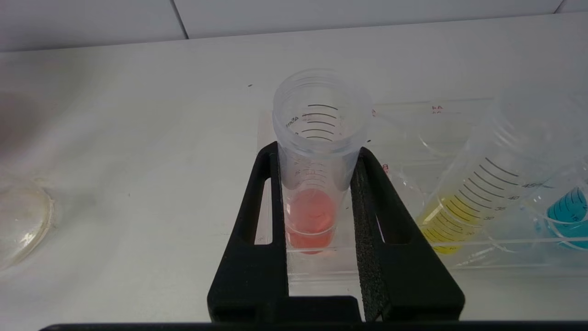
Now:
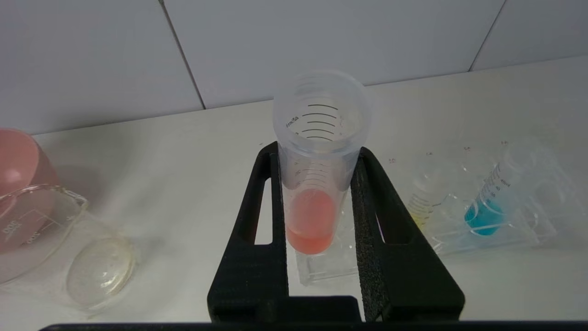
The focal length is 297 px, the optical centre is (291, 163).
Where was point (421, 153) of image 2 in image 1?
[472, 115]
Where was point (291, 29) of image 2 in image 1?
out of view
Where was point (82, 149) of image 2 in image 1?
[23, 75]
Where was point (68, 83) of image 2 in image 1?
out of view
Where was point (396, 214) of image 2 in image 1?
on the gripper
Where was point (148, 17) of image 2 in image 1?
out of view
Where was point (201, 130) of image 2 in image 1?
[176, 64]
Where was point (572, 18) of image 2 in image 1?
out of view
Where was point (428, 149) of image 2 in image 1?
[482, 110]
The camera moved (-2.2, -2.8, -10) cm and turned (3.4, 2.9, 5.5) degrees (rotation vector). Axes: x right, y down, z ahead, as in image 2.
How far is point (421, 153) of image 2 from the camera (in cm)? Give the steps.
Same point in image 1: (472, 115)
Lens distortion: small
Without the rotation = (472, 115) rotated by (-3.4, -2.9, -5.5) degrees = (446, 118)
Disparity in y = 118 − 153 = -35 px
Pixels from centre = 118 − 163 = -45 px
Depth = (focal length × move down − pixels from centre × move ahead) ÷ disparity = (297 × (-2.8) − (-45) × (-10)) ÷ (-35) = (-831.6 − 450) ÷ (-35) = -1281.6 ÷ (-35) = 36.6 cm
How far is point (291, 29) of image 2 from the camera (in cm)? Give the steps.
Same point in image 1: out of view, so can't triangulate
Depth ≈ 34.8 cm
